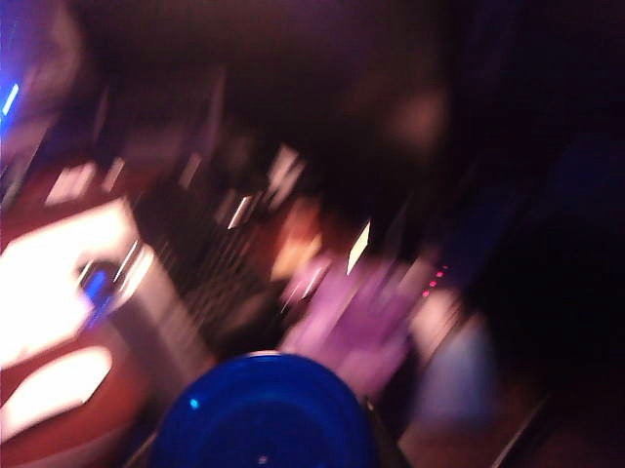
(1) If you measured from the camera, would the surface at (545,327) or the surface at (48,149) be closer?
Solution: surface at (545,327)
(2) The surface at (364,278) further away than the surface at (87,146)? (yes/no)
Solution: No
(3) If I'm looking through this camera, how far away is the surface at (61,247) (mm)?
Solution: 770
(4) The surface at (174,197) or the surface at (216,433): which one is nearer the camera?
Solution: surface at (216,433)
(5) Q: distance between the surface at (545,327) and the surface at (174,197) (mm)?
Solution: 621
